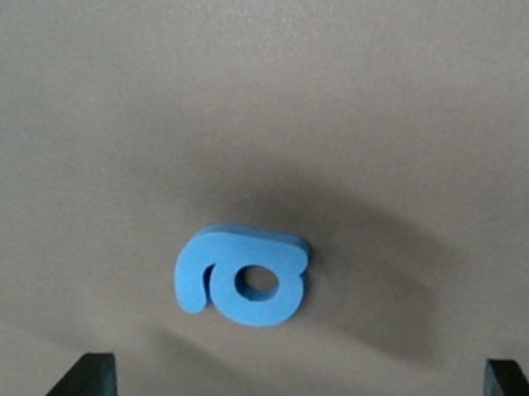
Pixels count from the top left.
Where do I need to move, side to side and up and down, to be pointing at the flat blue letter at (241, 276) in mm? left 16; up 29
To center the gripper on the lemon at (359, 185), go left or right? not in frame
